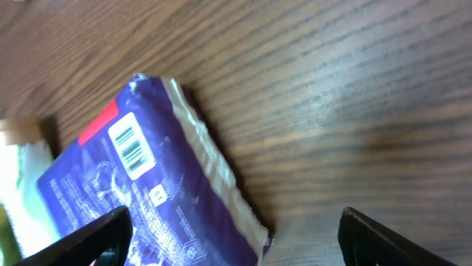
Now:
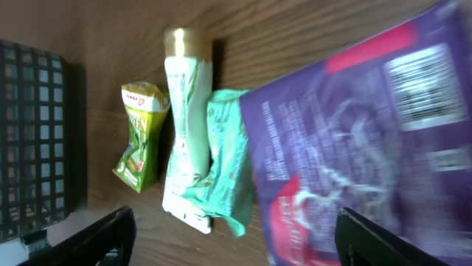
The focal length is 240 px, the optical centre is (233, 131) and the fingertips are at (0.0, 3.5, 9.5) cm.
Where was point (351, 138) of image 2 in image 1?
[110, 193]
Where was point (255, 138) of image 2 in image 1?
[56, 213]
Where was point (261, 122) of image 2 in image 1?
[55, 198]
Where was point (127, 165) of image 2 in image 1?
out of view
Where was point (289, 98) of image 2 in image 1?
[65, 172]
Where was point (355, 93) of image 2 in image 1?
[100, 157]
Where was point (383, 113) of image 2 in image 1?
[118, 169]
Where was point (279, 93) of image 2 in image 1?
[59, 169]
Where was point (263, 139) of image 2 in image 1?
[60, 212]
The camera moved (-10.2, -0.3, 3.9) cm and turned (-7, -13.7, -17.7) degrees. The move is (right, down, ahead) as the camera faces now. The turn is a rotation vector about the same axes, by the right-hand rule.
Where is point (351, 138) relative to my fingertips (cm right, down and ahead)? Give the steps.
In image 1: (110, 193)
Lens distortion: small
With the camera's turn undone = (110, 193) rotated by (7, 13.7, 17.7) degrees = (169, 131)
Parallax in x = 169 - 351 = -182 px
Pixels from centre = 169 - 233 = -64 px
Depth = (focal length * move right - pixels from centre * move ahead) / parallax = (240 * (-10.2) - (-64) * 3.9) / (-182) = (-2448 - (-249.6)) / (-182) = -2198.4 / (-182) = 12.1 cm
Right of the camera = (x - centre x) * depth / focal length = (351 - 233) * 12.1 / 240 = 5.9 cm
Down from the camera = (y - centre y) * depth / focal length = (138 - 131) * 12.1 / 240 = 0.4 cm
Offset = (right, down, depth) - fingertips = (5.9, 0.4, 12.1) - (0.0, 3.5, 9.5) = (5.9, -3.1, 2.6) cm
Between the fingers? no
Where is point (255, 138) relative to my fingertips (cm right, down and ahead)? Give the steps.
In image 1: (56, 213)
Lens distortion: small
With the camera's turn undone = (56, 213) rotated by (7, 13.7, 17.7) degrees = (125, 133)
Parallax in x = 125 - 255 = -130 px
Pixels from centre = 125 - 233 = -108 px
Depth = (focal length * move right - pixels from centre * move ahead) / parallax = (240 * (-10.2) - (-108) * 3.9) / (-130) = (-2448 - (-421.2)) / (-130) = -2026.8 / (-130) = 15.6 cm
Right of the camera = (x - centre x) * depth / focal length = (255 - 233) * 15.6 / 240 = 1.4 cm
Down from the camera = (y - centre y) * depth / focal length = (138 - 131) * 15.6 / 240 = 0.5 cm
Offset = (right, down, depth) - fingertips = (1.4, 0.5, 15.6) - (0.0, 3.5, 9.5) = (1.4, -3.0, 6.1) cm
Between the fingers? no
